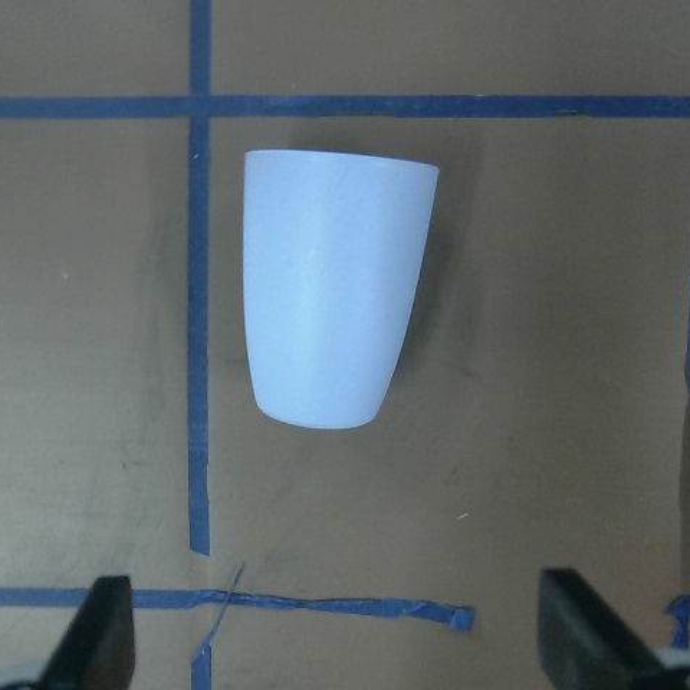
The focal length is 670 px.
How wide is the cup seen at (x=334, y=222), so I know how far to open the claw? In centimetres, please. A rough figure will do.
approximately 7 cm
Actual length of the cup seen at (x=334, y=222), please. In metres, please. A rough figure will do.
approximately 0.11 m
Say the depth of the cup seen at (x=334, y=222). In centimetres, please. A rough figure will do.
approximately 25 cm
